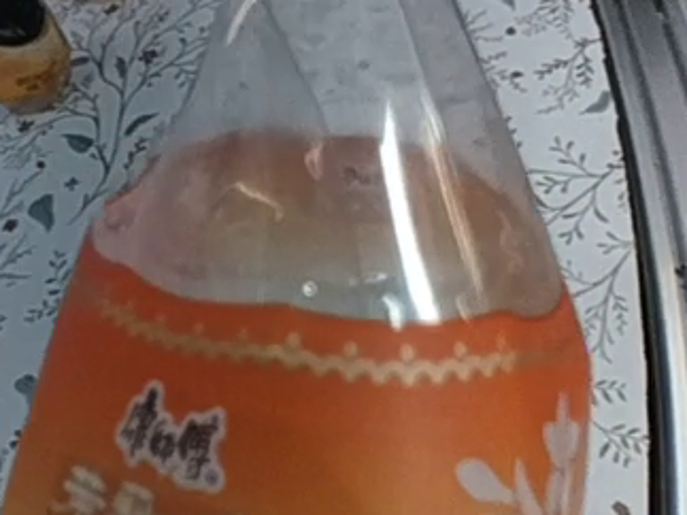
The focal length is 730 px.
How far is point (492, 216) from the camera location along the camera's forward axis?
6.6 centimetres

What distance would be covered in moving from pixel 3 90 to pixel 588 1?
1.386 ft

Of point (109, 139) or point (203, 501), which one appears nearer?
point (203, 501)

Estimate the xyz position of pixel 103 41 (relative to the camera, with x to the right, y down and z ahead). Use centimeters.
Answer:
(-18.7, -17.4, 53.7)

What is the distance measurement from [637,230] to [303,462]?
0.365 metres

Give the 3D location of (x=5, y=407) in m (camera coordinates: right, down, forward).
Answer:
(-0.182, 0.082, 0.358)

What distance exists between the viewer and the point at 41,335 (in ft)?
1.255

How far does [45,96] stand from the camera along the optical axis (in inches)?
19.30

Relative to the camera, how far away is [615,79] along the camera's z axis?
17.00 inches

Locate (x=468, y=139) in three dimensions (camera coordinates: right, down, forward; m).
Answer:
(0.012, -0.011, 0.069)

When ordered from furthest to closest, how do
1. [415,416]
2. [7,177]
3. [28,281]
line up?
[7,177] > [28,281] > [415,416]

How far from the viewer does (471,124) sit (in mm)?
70

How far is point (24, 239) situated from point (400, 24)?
0.414m

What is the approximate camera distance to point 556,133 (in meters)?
0.408

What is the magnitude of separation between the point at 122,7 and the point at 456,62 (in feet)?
1.829

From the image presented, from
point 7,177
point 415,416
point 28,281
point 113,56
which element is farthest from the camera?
point 113,56

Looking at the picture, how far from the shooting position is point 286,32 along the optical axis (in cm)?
6.8

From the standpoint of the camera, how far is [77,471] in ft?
0.187

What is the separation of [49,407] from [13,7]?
0.458 metres

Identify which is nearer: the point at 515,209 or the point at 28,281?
the point at 515,209

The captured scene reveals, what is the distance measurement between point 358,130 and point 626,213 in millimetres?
339

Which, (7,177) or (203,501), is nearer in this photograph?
(203,501)

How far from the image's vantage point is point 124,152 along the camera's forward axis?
456mm
